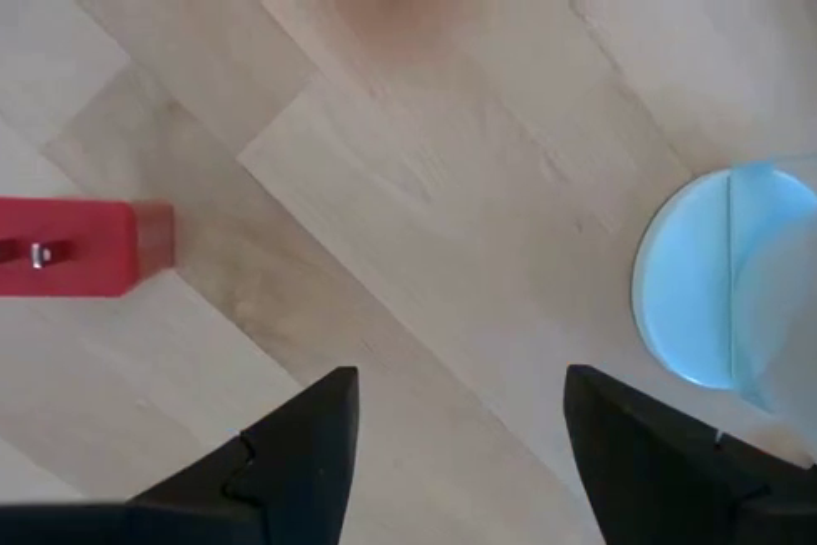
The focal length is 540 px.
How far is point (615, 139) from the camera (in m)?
0.236
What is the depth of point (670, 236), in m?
0.239
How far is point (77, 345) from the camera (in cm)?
20.8
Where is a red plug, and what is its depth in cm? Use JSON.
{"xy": [35, 248], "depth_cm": 13.6}
